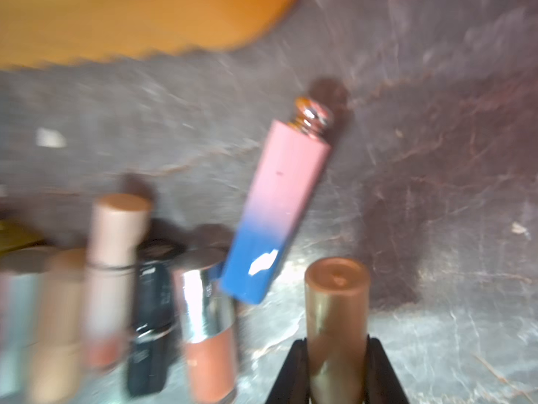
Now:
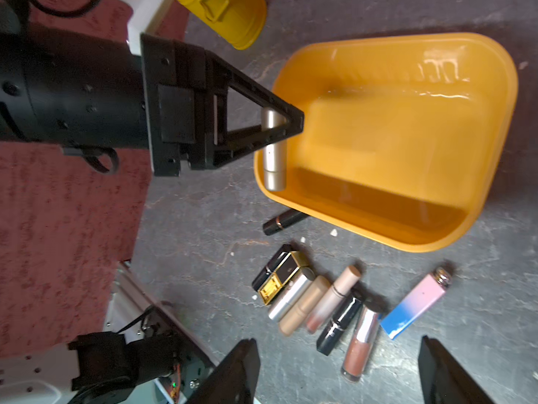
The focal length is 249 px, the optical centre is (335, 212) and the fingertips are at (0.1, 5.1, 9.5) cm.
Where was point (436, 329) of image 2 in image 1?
[336, 236]
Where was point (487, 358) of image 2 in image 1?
[435, 241]
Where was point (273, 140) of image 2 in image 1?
out of view
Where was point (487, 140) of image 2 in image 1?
out of view
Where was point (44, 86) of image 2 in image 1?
out of view
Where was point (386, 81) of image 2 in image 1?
out of view
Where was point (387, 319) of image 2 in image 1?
[231, 270]
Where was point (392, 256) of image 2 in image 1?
[197, 130]
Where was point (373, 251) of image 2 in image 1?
[153, 139]
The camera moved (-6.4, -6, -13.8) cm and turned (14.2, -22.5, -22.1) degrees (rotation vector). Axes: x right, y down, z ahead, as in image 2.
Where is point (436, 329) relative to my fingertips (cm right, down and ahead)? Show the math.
In image 1: (336, 236)
Lens distortion: small
Without the rotation = (336, 236) rotated by (-14.2, 22.5, 22.1) degrees = (416, 324)
Parallax in x = 416 - 436 = -20 px
Pixels from centre = 416 - 335 = 81 px
Depth = (focal length * move right - pixels from centre * move ahead) / parallax = (249 * (-6.4) - 81 * (-13.8)) / (-20) = (-1593.6 - (-1117.8)) / (-20) = -475.8 / (-20) = 23.8 cm
Right of the camera ≈ 9.7 cm
Down from the camera ≈ 10.4 cm
From the fingertips = (right, down, depth) - fingertips = (9.7, 10.4, 23.8) - (0.1, 5.1, 9.5) = (9.6, 5.3, 14.3) cm
Between the fingers? no
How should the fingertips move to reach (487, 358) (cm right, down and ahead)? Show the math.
In image 1: (435, 241)
Lens distortion: small
Without the rotation = (435, 241) rotated by (-14.2, 22.5, 22.1) degrees = (552, 401)
Parallax in x = 552 - 487 = 65 px
Pixels from centre = 552 - 335 = 217 px
Depth = (focal length * move right - pixels from centre * move ahead) / parallax = (249 * (-6.4) - 217 * (-13.8)) / 65 = (-1593.6 - (-2994.6)) / 65 = 1401 / 65 = 21.6 cm
Right of the camera ≈ 13.3 cm
Down from the camera ≈ 11.9 cm
From the fingertips = (right, down, depth) - fingertips = (13.3, 11.9, 21.6) - (0.1, 5.1, 9.5) = (13.2, 6.8, 12.1) cm
Between the fingers? no
